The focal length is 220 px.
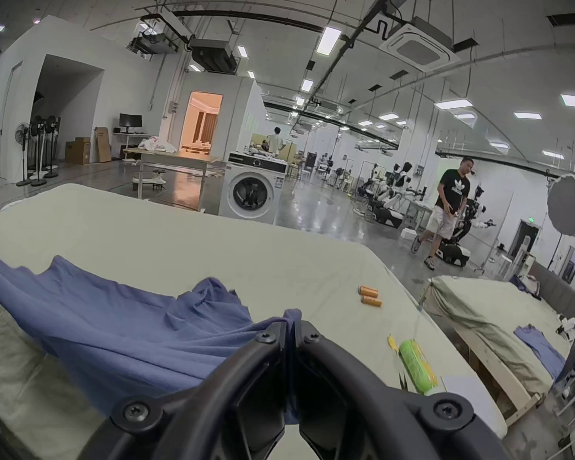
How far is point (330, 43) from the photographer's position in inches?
124.11

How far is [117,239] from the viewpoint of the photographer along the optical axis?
62.3cm

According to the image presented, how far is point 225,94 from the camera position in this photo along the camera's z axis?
5745 mm

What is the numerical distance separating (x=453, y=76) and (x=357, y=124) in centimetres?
421.3

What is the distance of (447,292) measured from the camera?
1.165 m

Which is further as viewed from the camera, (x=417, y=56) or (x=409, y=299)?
(x=417, y=56)

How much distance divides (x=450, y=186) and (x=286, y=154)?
5.681 meters

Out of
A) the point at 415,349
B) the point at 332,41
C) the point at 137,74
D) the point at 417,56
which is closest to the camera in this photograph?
the point at 415,349

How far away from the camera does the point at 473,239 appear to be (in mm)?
3427

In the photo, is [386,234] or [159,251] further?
[386,234]

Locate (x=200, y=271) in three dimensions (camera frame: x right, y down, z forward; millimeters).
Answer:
(-265, 123, 614)

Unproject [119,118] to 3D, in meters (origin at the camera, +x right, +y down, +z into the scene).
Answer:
(-4.322, -2.838, 3.963)

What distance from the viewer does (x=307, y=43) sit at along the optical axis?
5769 mm

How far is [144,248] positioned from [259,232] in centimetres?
51.9

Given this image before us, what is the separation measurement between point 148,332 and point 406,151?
749.3cm

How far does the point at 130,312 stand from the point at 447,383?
2.567 feet

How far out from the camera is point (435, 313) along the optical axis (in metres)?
1.224

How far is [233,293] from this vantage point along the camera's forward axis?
533mm

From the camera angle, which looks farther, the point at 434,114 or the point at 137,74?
the point at 434,114

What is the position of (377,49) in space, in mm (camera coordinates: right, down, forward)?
(2804, -5772, 4907)

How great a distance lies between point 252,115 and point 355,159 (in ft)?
13.556

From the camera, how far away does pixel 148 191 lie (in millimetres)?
2848

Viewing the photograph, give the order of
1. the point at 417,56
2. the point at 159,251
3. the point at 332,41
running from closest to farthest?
the point at 159,251 < the point at 417,56 < the point at 332,41
